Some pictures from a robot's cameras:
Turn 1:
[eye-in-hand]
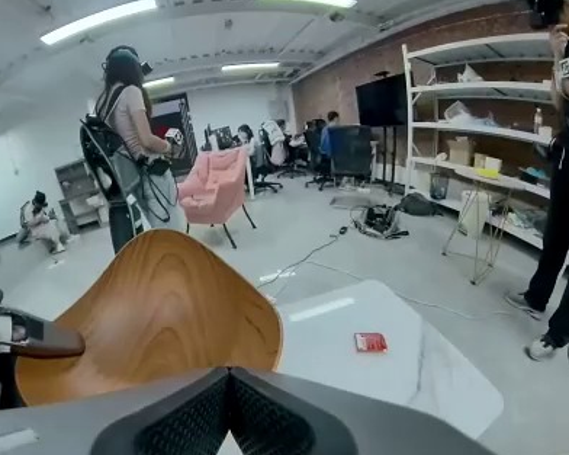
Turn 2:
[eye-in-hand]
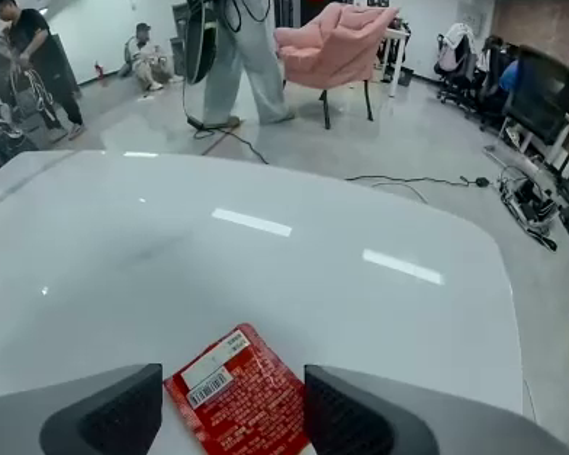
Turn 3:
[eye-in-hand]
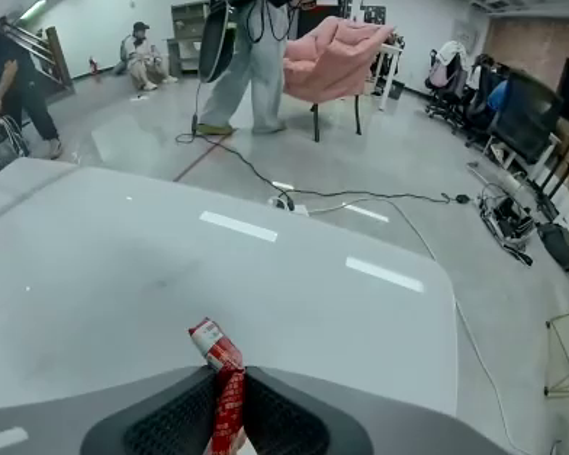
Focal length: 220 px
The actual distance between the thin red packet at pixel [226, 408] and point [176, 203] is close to 24.4cm.
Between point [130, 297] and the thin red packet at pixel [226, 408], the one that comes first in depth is the thin red packet at pixel [226, 408].
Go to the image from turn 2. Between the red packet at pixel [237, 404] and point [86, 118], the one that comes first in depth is the red packet at pixel [237, 404].
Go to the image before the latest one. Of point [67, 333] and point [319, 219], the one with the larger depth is point [319, 219].
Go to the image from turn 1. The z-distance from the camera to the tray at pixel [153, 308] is 22.4cm.
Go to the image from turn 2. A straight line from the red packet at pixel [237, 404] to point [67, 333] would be 12.8cm long.
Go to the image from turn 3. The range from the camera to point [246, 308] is 17.7cm.
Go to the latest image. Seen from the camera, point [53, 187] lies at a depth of 26.0cm.
